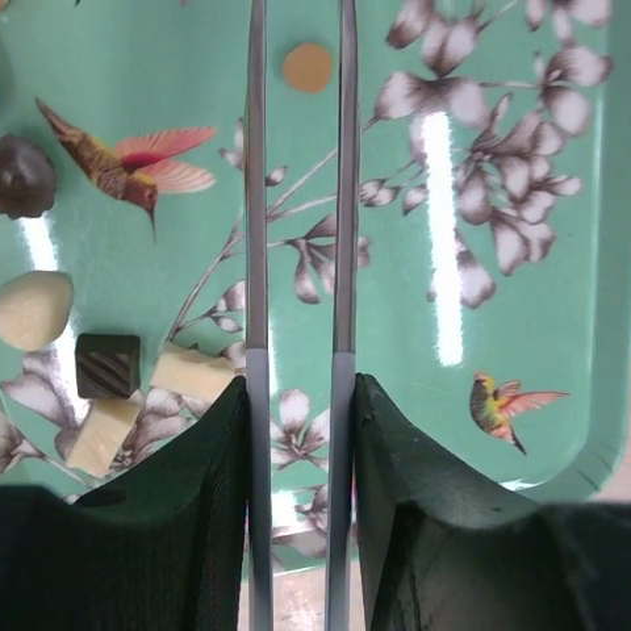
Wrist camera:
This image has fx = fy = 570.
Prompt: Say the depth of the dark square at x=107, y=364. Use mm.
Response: approximately 241 mm

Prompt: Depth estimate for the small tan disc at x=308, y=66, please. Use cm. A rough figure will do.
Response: approximately 22 cm

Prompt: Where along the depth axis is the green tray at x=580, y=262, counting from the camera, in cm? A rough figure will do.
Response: approximately 27 cm

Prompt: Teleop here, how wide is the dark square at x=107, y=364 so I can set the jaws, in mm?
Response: approximately 26 mm

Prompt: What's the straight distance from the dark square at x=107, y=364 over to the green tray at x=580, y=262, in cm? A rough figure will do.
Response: approximately 22 cm

